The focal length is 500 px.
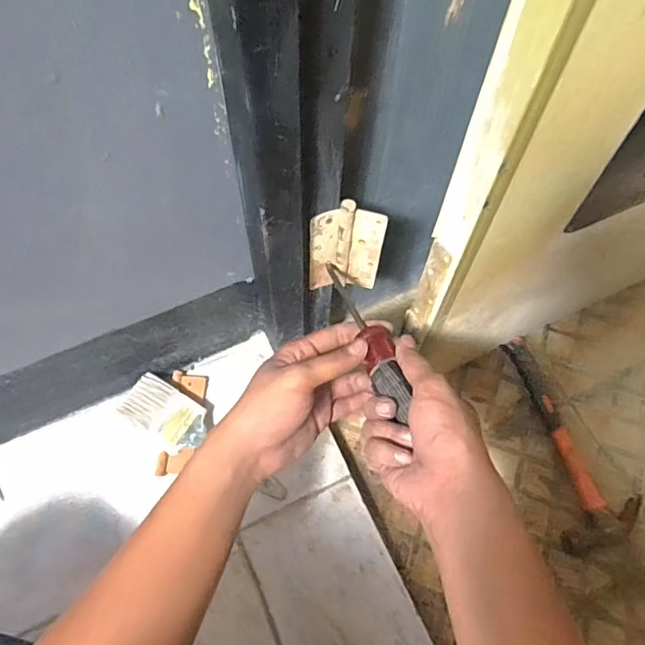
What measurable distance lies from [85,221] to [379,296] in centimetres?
41.7

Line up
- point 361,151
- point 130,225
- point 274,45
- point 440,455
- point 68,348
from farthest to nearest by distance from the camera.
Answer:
point 68,348 > point 361,151 > point 130,225 > point 440,455 > point 274,45

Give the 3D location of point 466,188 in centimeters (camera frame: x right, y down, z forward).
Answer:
(10.4, -9.7, 36.0)

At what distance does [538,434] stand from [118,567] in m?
0.50

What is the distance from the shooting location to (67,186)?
32.8cm

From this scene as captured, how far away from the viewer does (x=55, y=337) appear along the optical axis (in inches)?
18.35

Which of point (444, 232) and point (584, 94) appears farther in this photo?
point (444, 232)

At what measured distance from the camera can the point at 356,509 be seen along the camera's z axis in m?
0.55

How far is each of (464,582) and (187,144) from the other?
335 mm

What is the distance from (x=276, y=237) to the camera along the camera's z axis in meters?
0.41

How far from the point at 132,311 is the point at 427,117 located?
328mm

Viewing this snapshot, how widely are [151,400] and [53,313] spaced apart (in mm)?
171

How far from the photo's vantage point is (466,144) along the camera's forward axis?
1.116ft

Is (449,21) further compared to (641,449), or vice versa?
(641,449)

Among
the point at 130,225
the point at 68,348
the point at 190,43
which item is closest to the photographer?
the point at 190,43

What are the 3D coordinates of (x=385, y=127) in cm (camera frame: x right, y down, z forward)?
(5.4, -16.5, 42.1)

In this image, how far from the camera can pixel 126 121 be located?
1.018 ft

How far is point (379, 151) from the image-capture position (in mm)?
440

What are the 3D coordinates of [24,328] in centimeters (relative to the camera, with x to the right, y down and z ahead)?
(-26.2, 0.6, 43.7)

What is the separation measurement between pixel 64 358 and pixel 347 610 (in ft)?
1.26

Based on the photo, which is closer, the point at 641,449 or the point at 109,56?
the point at 109,56

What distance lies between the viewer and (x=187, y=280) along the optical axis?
1.587 feet

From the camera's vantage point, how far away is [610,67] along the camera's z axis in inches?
11.25
